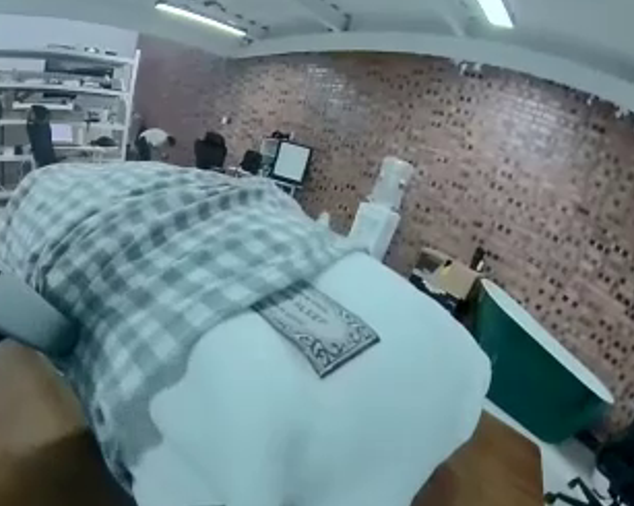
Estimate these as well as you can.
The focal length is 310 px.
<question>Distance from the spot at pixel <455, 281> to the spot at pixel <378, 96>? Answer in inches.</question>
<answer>Roughly 83.7 in</answer>
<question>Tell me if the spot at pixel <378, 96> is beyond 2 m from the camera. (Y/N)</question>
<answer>Y</answer>
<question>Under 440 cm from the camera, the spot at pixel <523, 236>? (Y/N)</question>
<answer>Y</answer>
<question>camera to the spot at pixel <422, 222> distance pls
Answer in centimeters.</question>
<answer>Roughly 309.5 cm</answer>
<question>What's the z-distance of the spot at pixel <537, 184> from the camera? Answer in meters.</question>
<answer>Roughly 2.496 m</answer>
